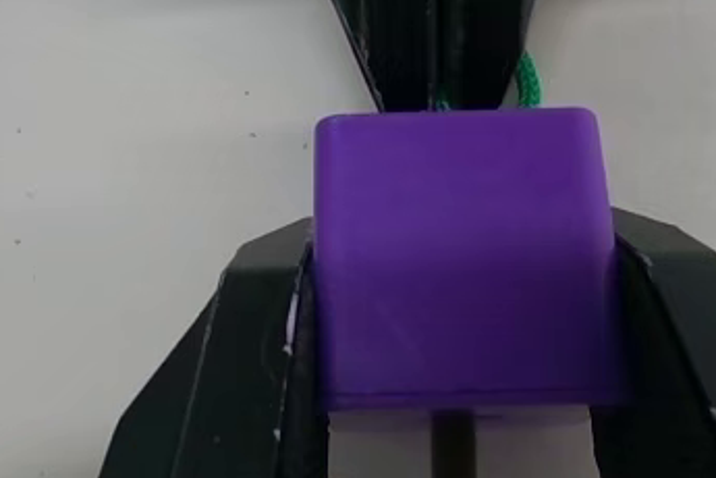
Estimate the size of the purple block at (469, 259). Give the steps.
Physical span ≈ 2.9 cm
Edges: (316, 265), (613, 254)
Apparent span = √((613 − 316)² + (265 − 254)²) = 297 px
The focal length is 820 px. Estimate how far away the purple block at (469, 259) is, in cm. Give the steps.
Distance = focal length × physical span / apparent span = 820 × 2.9 / 297 = 8.0 cm
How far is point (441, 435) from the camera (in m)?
0.089
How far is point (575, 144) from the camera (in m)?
0.082
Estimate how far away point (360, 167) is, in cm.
8.3
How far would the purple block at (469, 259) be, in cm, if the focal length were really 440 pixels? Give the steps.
Distance = focal length × physical span / apparent span = 440 × 2.9 / 297 = 4.3 cm
